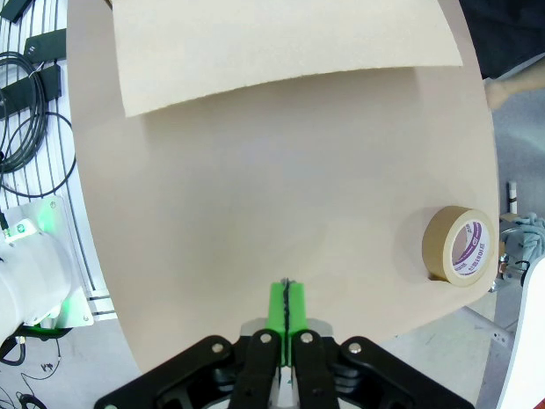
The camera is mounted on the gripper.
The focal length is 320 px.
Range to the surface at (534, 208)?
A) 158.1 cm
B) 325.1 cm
A
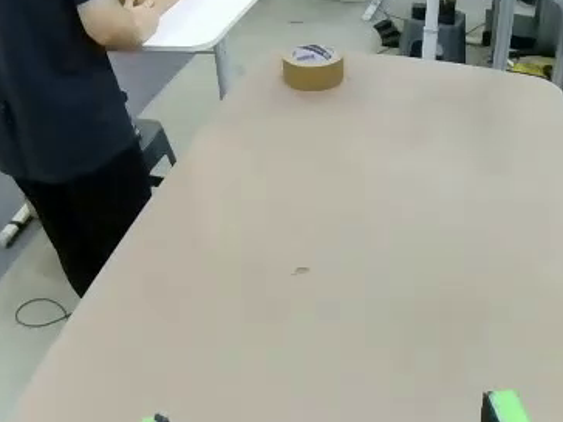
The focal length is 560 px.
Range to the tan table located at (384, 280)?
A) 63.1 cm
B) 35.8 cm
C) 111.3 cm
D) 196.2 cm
A
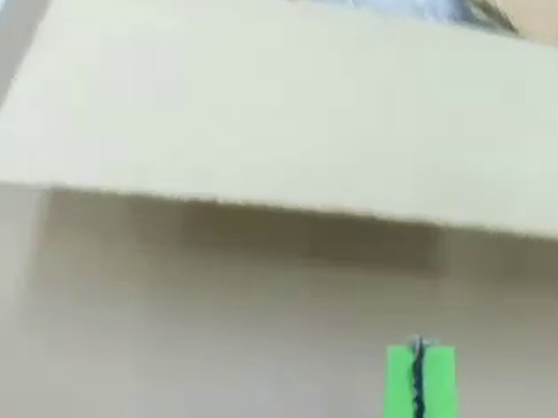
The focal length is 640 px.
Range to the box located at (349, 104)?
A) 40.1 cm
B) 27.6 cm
B
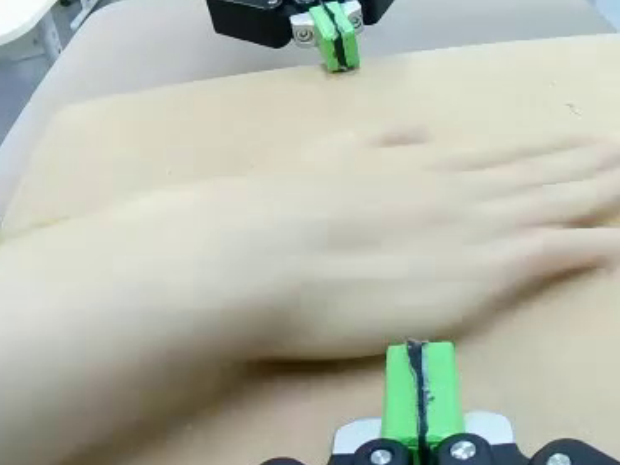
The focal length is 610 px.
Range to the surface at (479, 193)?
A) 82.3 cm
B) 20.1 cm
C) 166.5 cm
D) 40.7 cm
B
